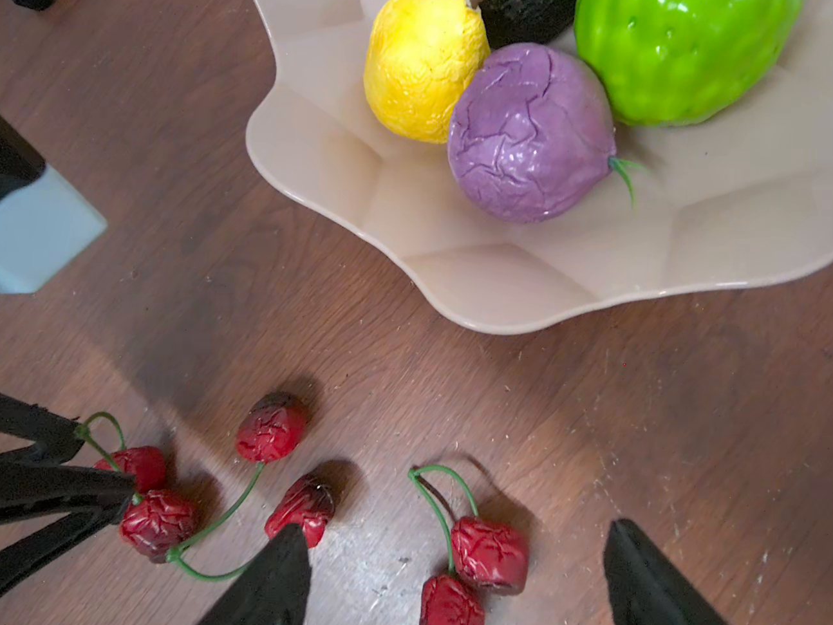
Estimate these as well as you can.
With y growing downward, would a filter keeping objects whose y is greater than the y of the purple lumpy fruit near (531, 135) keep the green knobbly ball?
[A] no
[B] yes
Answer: [A]
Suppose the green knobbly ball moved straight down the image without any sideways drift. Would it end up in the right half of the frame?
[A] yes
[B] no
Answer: [A]
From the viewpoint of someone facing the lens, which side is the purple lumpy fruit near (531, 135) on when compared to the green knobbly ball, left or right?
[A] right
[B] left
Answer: [A]
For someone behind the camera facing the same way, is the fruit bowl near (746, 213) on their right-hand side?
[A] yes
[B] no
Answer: [A]
